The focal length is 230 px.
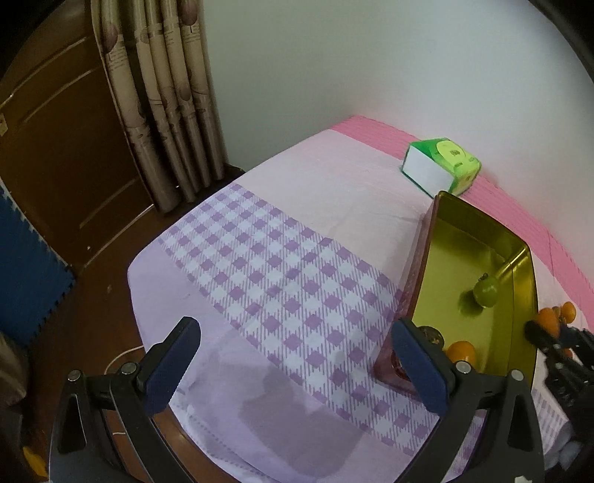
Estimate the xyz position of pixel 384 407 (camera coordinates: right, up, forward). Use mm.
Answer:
(76, -131, 149)

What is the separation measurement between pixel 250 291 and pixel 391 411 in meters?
0.173

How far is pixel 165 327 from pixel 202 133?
3.140ft

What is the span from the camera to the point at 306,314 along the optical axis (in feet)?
0.656

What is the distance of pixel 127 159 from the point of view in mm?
750

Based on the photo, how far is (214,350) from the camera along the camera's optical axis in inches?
7.04

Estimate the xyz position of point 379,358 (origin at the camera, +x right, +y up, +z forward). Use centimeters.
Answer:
(7.1, -9.0, 16.9)

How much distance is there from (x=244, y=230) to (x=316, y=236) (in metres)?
0.082

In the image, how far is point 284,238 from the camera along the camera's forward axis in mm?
250

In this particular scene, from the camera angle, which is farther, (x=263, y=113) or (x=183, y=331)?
(x=263, y=113)

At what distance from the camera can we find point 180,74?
58.9 centimetres

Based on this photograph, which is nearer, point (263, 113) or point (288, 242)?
point (288, 242)

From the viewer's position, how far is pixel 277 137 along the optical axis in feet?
2.409

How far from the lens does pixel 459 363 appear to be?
6.1 cm

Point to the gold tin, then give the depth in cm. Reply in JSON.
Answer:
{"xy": [483, 260], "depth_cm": 23.1}

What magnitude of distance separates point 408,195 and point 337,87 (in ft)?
1.257

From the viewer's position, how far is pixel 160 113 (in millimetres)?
631

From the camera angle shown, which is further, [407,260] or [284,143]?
[284,143]
